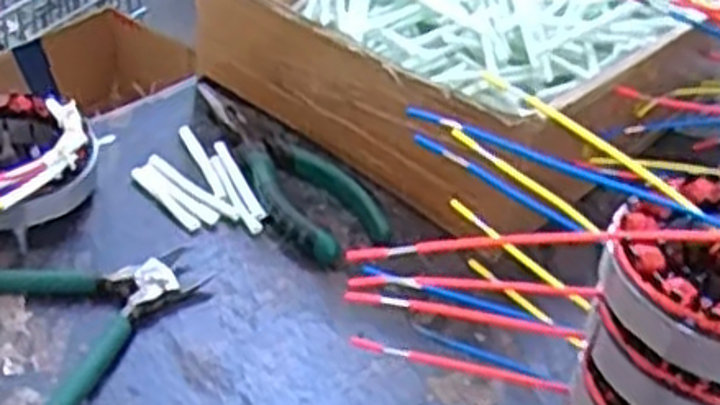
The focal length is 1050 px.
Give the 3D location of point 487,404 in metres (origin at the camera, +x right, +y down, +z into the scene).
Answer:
(0.056, 0.089, 0.475)

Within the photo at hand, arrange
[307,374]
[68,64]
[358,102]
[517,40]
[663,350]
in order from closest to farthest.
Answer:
[663,350], [307,374], [358,102], [517,40], [68,64]

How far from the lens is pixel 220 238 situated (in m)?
0.536

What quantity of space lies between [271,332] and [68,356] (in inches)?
3.65

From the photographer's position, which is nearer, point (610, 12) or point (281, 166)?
point (281, 166)

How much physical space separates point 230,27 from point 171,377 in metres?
0.231

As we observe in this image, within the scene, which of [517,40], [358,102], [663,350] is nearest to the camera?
[663,350]

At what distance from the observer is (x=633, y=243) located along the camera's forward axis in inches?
14.48

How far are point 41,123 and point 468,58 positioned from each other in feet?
0.816

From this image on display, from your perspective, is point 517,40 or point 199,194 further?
point 517,40

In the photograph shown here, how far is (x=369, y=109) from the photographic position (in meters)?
0.554

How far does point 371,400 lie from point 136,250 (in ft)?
0.450

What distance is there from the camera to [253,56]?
61.3 centimetres

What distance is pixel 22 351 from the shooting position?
0.462 m

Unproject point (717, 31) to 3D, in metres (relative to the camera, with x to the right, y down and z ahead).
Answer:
(0.198, -0.095, 0.591)

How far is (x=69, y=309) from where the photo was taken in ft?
1.595

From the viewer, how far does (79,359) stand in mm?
461

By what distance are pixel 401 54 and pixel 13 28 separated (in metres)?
0.765

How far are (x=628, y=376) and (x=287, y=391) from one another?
0.507 feet

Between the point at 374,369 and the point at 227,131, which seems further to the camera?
the point at 227,131

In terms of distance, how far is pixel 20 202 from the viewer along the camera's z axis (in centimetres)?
49.8

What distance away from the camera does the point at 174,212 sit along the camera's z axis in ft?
1.795

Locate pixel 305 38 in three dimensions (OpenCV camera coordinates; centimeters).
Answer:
(-2.9, -8.7, 55.7)
